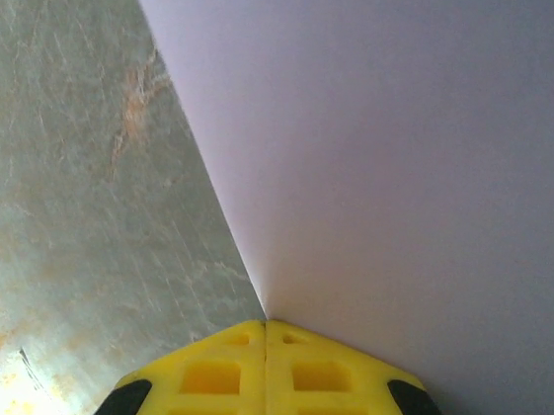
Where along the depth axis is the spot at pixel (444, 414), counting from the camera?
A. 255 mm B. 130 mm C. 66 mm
C.
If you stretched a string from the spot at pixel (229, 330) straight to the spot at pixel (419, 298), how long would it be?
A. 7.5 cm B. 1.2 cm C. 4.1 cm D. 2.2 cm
C.
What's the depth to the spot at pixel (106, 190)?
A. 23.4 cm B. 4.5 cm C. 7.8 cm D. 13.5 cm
D.
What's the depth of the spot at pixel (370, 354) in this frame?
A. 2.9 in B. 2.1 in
A.
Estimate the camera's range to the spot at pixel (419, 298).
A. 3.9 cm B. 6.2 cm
B.
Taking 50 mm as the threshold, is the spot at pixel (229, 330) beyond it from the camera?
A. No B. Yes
B.
